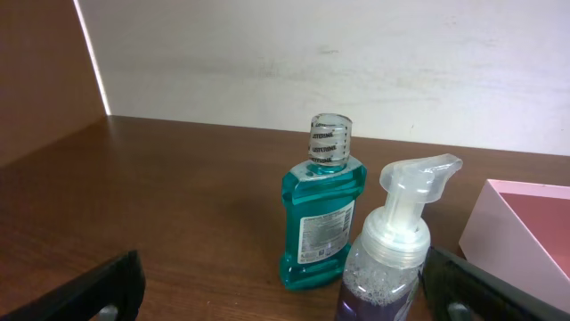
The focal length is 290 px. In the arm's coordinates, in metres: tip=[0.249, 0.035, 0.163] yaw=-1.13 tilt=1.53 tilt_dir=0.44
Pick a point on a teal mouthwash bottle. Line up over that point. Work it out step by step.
Teal mouthwash bottle: at (323, 182)
Spot straight below the gripper: below the image
Gap right in the image: about 0.032 m
Gap up in the image: about 0.123 m
Image right, in the arm's axes = (cos(yaw), sin(yaw)) = (cos(-1.13), sin(-1.13)) = (0.427, -0.904)
Image up, in the arm's axes = (-sin(yaw), cos(yaw)) = (0.904, 0.427)
Move = gap right * image right + gap up * image up = 0.032 * (0.427, -0.904) + 0.123 * (0.904, 0.427) = (0.125, 0.024) m
Goal = tip + move = (0.249, 0.035) + (0.125, 0.024) = (0.374, 0.059) m
Distance to move = sqrt(0.125^2 + 0.024^2) = 0.127 m
Lined up before the move (within 0.02 m)? 0.127 >= 0.02, so no
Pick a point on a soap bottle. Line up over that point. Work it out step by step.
Soap bottle: at (386, 255)
Spot straight below the gripper: below the image
Gap right in the image: about 0.063 m
Gap up in the image: about 0.058 m
Image right, in the arm's axes = (cos(yaw), sin(yaw)) = (cos(-1.13), sin(-1.13)) = (0.427, -0.904)
Image up, in the arm's axes = (-sin(yaw), cos(yaw)) = (0.904, 0.427)
Move = gap right * image right + gap up * image up = 0.063 * (0.427, -0.904) + 0.058 * (0.904, 0.427) = (0.079, -0.032) m
Goal = tip + move = (0.249, 0.035) + (0.079, -0.032) = (0.328, 0.003) m
Distance to move = sqrt(0.079^2 + (-0.032)^2) = 0.085 m
Lined up before the move (within 0.02 m)? 0.085 >= 0.02, so no
